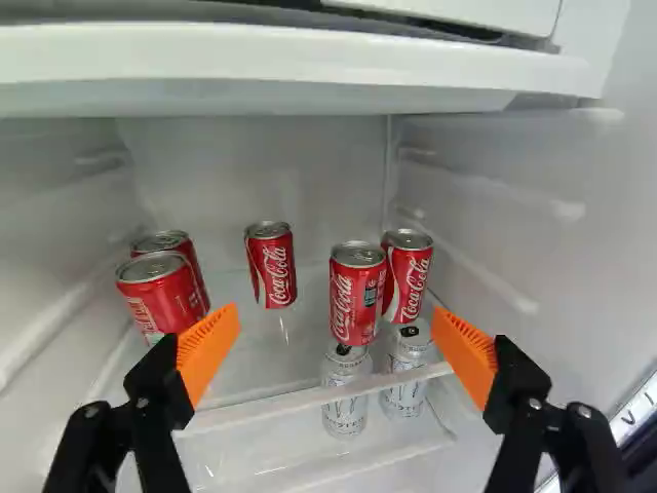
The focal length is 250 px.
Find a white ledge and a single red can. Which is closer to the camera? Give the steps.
White ledge: pixel (307, 67), depth ≈ 9.5 cm
Single red can: pixel (272, 270), depth ≈ 29.4 cm
Compare the depths: 9.5 < 29.4
Closer: white ledge
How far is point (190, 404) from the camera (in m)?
0.12
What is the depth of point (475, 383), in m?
0.13
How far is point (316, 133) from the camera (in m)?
0.38
